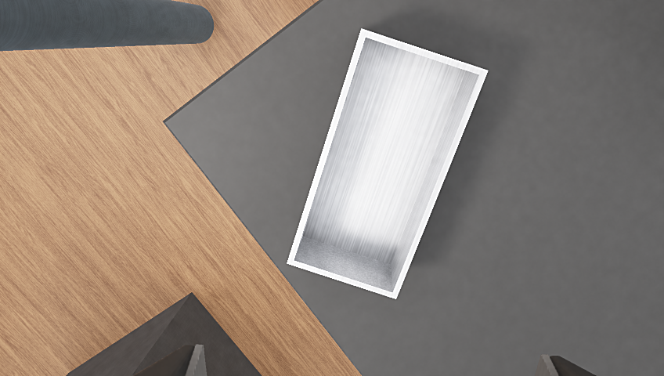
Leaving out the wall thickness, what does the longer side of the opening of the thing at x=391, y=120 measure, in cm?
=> roughly 14 cm
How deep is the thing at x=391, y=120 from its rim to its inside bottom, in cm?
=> roughly 4 cm
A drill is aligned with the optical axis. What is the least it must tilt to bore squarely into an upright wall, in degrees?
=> roughly 73 deg
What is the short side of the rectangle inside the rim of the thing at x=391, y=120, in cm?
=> roughly 7 cm
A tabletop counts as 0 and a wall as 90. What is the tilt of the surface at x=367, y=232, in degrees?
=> roughly 0 deg
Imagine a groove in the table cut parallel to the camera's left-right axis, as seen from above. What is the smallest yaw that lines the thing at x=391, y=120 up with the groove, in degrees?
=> roughly 72 deg
